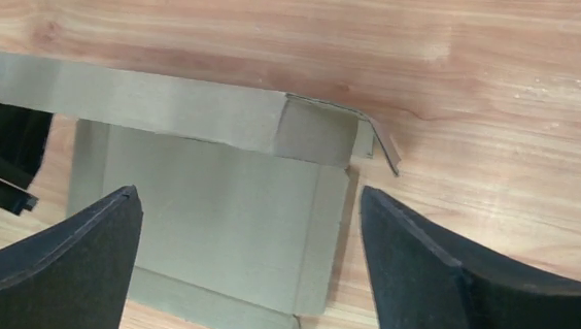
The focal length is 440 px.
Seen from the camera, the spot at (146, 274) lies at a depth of 0.381 metres.
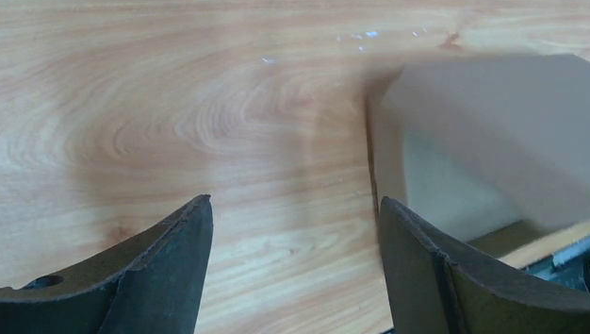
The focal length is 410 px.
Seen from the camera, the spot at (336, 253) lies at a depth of 0.274 metres.
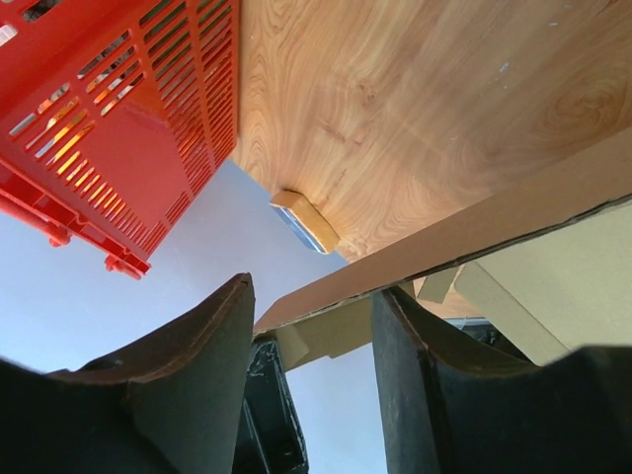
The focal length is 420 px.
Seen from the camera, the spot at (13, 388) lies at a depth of 0.036 metres.
